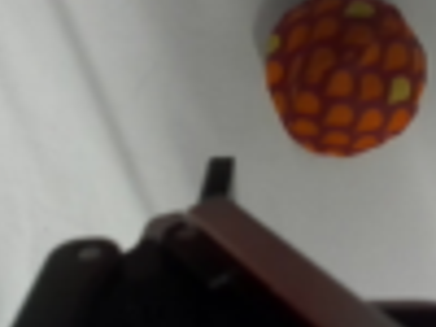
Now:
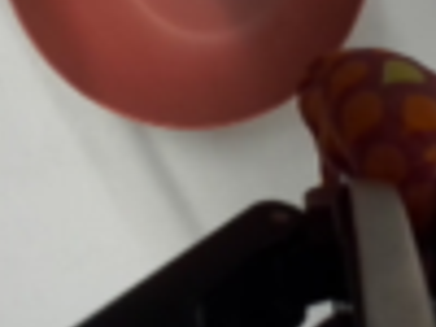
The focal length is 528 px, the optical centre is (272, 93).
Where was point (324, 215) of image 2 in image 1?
on the gripper
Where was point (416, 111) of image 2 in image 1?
moved
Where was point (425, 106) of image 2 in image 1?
moved
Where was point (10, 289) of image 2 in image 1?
out of view
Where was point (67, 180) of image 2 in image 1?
out of view
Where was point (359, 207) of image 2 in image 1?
on the gripper
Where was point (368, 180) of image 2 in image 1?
on the gripper
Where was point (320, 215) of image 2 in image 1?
on the gripper
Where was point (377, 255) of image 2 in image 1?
on the gripper
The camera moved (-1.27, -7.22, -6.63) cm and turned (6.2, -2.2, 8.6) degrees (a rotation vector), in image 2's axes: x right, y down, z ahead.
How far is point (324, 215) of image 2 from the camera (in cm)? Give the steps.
Same point in image 1: it moves with the camera, so can't triangulate
Depth by eye ~ 11.5 cm
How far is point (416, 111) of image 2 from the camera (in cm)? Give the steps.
Same point in image 1: it moved, so can't triangulate
Depth by eye ~ 12.6 cm
